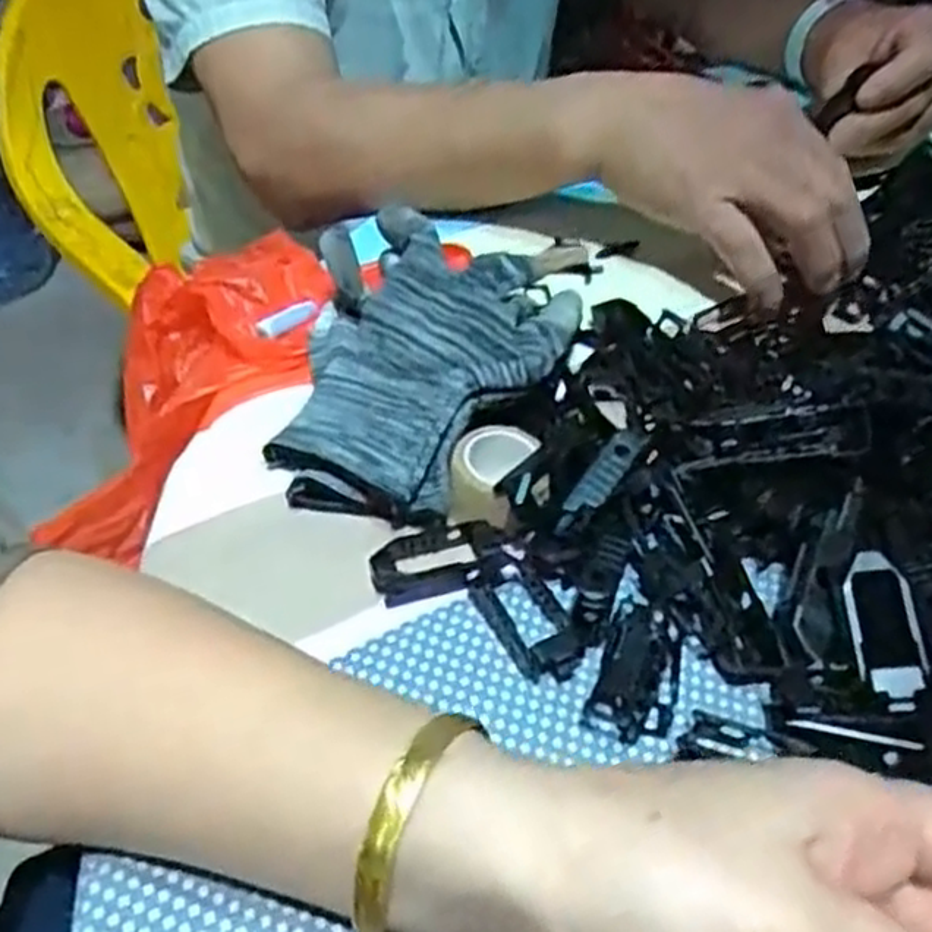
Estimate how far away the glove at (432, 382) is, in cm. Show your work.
Edges: (418, 212), (338, 513)
True size ~ 12.9 cm
Size in the image = sqrt((418 - 338)**2 + (513 - 212)**2) = 311 px
Focal length ~ 960 px
Distance from the camera = focal length * true size / size in the image = 960 * 12.9 / 311 = 39.8 cm
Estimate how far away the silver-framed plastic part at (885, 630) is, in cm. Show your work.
Edges: (865, 551), (903, 710)
True size ~ 5.1 cm
Size in the image = sqrt((903 - 865)**2 + (710 - 551)**2) = 163 px
Distance from the camera = focal length * true size / size in the image = 960 * 5.1 / 163 = 30.0 cm
